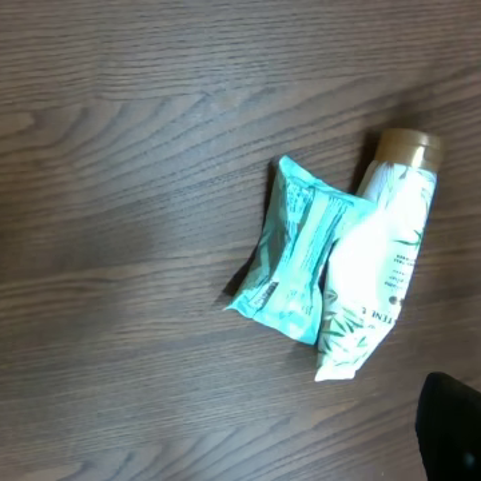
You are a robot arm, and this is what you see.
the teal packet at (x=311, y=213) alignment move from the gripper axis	9.5 centimeters to the right and 5.1 centimeters down
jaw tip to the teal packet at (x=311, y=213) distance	25.3 centimeters
